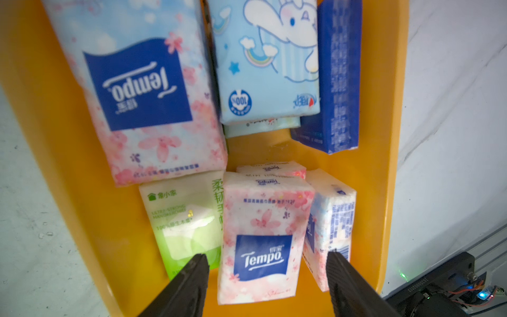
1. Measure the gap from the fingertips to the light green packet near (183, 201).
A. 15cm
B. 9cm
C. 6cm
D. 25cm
C.
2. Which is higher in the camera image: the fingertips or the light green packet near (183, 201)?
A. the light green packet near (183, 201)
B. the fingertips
A.
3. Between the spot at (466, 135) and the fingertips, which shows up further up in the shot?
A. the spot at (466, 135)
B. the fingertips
A.
